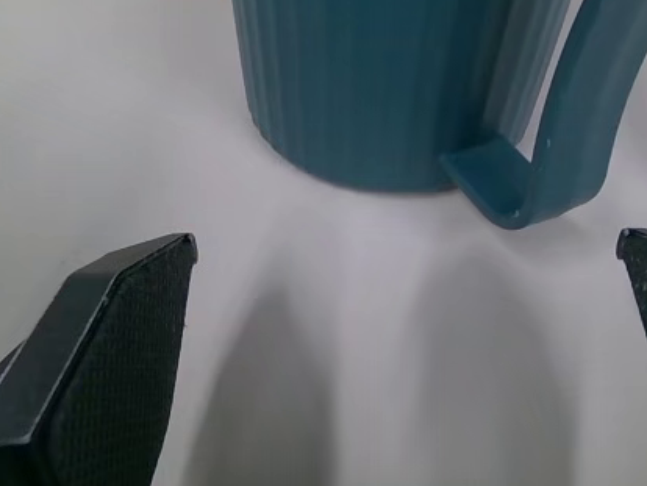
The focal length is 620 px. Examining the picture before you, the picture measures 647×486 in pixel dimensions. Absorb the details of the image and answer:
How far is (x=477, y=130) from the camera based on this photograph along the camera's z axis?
14.0 centimetres

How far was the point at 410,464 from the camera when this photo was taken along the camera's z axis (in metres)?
0.112

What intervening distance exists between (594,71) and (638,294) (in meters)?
0.038

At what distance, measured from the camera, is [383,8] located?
4.47 inches

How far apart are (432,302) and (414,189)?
0.108ft

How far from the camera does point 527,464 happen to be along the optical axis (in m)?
0.111

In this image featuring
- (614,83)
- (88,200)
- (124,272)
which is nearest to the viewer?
(124,272)

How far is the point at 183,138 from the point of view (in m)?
0.172

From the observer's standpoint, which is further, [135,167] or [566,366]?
[135,167]

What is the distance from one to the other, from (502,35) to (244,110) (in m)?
0.083

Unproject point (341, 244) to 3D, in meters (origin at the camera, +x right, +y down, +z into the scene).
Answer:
(0.004, 0.000, 0.145)

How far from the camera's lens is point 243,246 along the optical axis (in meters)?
0.145

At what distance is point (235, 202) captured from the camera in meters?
0.155

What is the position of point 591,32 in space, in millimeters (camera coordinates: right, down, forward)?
(43, -34, 96)

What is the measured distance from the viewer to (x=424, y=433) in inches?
4.53

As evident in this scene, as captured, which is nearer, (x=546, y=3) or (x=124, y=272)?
(x=124, y=272)

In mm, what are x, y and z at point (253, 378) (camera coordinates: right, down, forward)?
(-14, 27, 123)

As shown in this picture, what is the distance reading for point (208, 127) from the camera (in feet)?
0.573

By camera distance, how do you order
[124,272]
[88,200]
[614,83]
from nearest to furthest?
[124,272]
[614,83]
[88,200]

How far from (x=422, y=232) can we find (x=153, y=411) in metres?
0.084

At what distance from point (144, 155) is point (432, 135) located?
0.078 meters

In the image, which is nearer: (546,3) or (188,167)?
(546,3)

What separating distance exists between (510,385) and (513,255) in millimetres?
33
